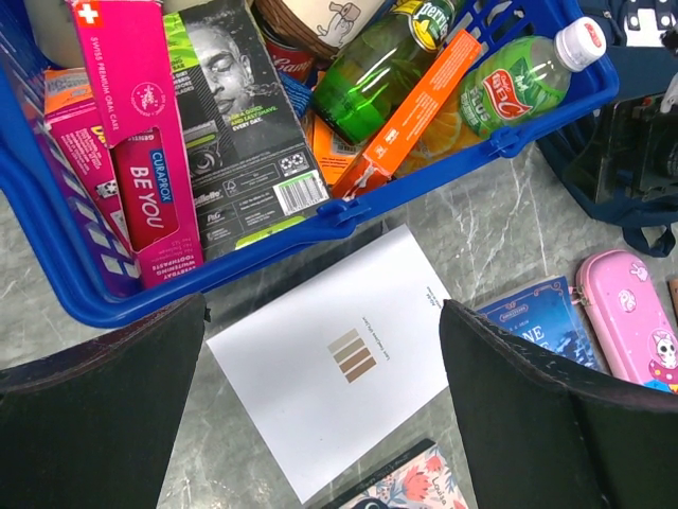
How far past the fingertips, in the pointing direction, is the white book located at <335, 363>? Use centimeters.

roughly 8 centimeters

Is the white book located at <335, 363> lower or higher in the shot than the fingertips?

lower

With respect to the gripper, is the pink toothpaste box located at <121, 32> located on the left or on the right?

left

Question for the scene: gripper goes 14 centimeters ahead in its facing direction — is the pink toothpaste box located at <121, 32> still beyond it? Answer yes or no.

no

